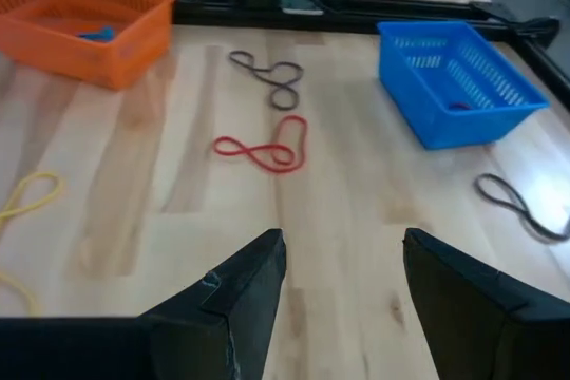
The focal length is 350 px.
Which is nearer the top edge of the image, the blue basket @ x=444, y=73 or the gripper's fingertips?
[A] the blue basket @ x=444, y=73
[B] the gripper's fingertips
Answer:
A
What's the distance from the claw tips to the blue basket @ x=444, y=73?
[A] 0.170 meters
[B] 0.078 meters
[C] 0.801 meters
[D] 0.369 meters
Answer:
D
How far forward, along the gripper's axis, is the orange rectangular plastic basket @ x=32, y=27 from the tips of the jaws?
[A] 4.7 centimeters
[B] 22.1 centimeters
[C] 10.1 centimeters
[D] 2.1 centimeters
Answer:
B
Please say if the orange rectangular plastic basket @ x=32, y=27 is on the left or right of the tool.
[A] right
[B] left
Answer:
B
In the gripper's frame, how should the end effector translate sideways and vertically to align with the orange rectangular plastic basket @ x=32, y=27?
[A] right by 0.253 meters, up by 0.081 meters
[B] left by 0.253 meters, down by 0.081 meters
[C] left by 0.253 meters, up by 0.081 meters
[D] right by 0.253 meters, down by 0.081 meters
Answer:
C
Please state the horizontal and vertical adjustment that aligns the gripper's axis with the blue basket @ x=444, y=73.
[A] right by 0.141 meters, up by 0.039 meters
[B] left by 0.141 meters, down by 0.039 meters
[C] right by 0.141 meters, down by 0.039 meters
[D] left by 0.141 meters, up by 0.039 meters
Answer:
A
